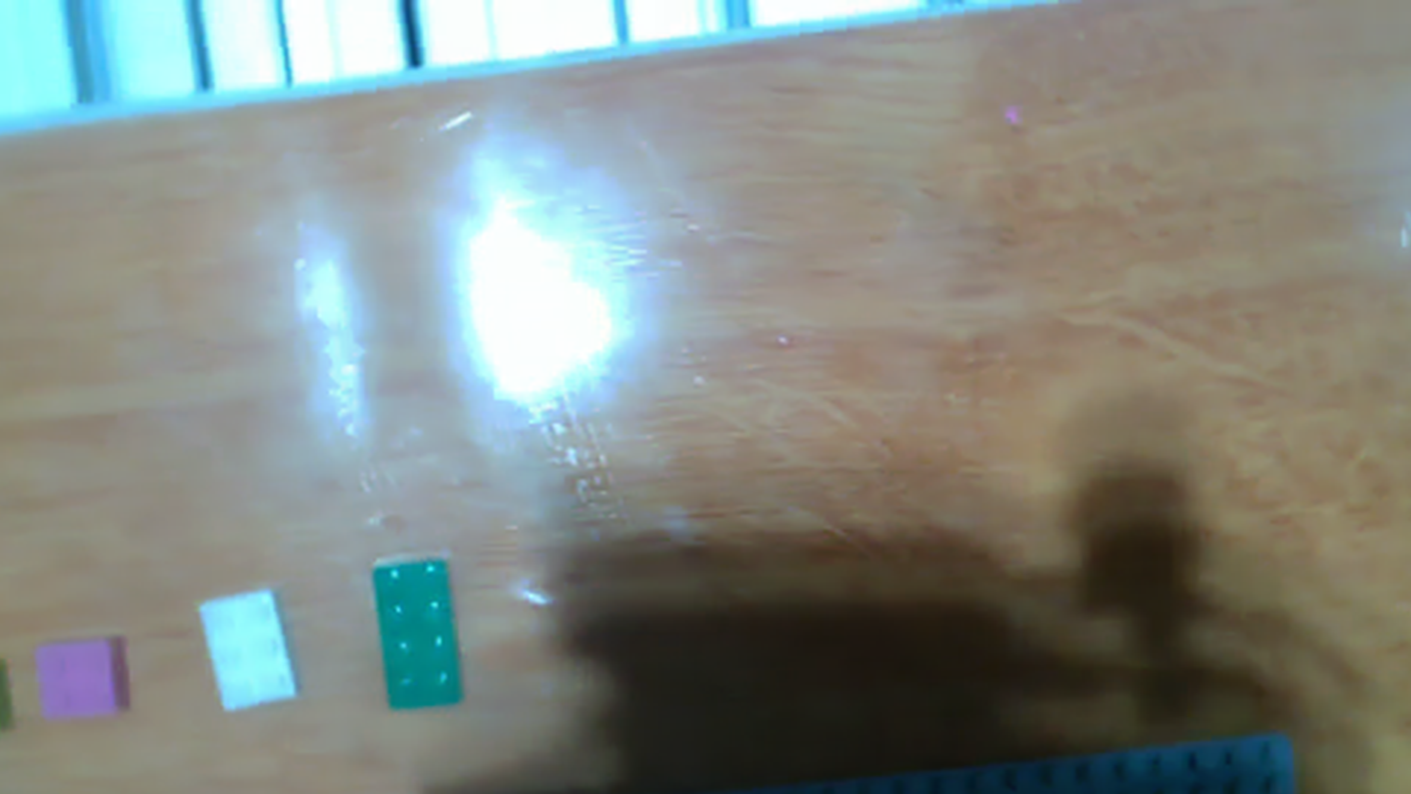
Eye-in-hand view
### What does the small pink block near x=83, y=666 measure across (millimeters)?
I'd put it at 18 millimeters.

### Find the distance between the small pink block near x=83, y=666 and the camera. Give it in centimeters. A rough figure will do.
It's roughly 29 centimeters from the lens.

